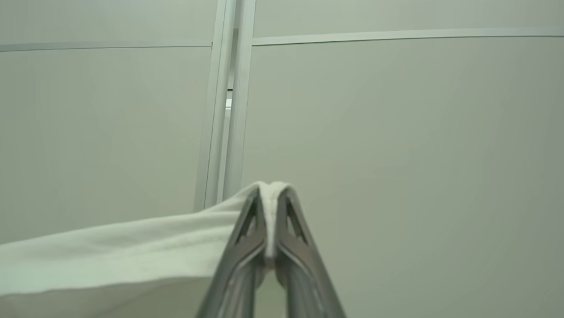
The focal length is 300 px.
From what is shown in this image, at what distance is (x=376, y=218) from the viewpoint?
1.793 feet

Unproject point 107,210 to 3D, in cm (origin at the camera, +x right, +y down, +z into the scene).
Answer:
(-35.2, 10.2, 59.6)

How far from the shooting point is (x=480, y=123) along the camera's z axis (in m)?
0.56

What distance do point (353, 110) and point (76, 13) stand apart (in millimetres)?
686

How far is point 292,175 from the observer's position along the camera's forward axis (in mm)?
584

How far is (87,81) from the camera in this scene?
67.7 centimetres

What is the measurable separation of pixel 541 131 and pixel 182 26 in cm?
73.4

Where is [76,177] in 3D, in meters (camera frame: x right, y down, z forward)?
(-0.431, 0.038, 0.619)

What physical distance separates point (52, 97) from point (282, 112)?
52.1 cm

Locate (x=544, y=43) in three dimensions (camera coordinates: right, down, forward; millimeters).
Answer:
(488, -215, 572)

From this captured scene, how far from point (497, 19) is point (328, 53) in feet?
1.05

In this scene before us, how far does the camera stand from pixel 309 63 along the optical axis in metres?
0.64

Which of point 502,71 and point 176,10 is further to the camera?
point 176,10

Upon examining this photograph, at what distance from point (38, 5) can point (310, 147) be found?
76.0 cm

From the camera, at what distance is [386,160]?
57.1 centimetres

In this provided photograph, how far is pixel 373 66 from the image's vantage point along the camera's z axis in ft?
2.02

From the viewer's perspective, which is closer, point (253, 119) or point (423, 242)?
point (423, 242)

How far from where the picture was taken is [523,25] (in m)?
0.58

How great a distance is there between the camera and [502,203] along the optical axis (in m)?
0.52
